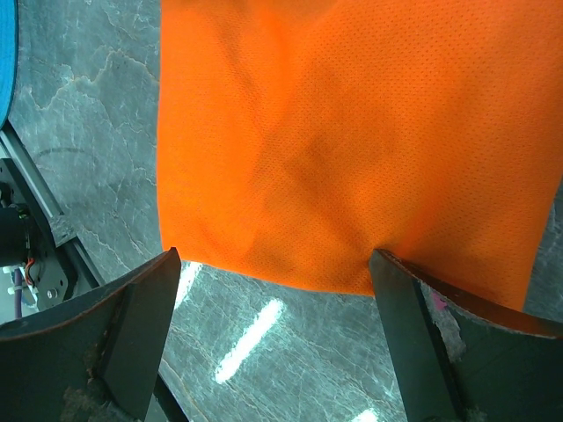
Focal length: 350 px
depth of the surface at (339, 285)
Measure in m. Its depth is about 0.156 m.
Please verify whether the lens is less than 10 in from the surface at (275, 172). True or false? True
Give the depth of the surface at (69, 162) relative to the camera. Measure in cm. Somewhere near 32.2 cm.
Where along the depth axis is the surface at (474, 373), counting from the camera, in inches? Depth: 2.9 in.
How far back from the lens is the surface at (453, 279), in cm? Close to 12.6 cm.
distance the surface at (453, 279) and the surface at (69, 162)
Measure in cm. approx 33.5 cm
